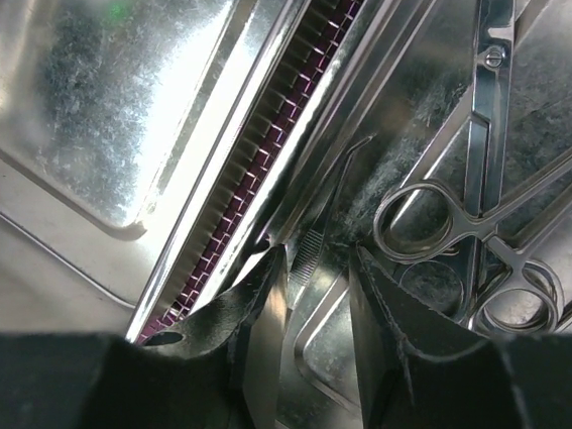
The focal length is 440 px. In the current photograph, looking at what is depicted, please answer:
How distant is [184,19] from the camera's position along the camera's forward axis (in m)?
0.15

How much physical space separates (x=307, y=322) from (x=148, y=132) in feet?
0.31

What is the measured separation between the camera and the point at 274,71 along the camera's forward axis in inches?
5.30

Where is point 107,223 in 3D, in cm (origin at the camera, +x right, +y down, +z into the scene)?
(-7.3, 0.4, 18.5)

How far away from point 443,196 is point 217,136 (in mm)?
81

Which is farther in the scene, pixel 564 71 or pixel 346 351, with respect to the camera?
pixel 346 351

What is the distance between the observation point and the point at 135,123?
168mm

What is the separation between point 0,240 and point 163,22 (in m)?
0.12

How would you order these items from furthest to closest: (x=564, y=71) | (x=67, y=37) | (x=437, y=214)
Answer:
(x=67, y=37), (x=437, y=214), (x=564, y=71)

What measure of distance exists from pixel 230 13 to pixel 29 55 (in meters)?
0.09

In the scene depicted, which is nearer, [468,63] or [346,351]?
[468,63]

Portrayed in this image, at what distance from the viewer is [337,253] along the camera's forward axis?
0.16 meters

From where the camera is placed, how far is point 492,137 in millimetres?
130

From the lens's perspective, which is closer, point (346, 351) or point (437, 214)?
point (437, 214)

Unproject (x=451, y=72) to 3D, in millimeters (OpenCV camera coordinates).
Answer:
(51, -44, 129)

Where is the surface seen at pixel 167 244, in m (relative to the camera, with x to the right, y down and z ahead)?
(-0.043, 0.011, 0.165)

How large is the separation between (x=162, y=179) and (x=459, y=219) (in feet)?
0.36

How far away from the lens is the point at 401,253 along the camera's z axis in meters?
0.14

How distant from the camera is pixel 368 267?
11.9 cm

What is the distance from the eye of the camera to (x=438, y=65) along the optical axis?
130mm

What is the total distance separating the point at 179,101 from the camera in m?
0.16

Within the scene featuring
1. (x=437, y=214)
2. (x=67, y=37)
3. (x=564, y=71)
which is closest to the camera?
(x=564, y=71)

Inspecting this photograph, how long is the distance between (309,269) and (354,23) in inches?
3.37
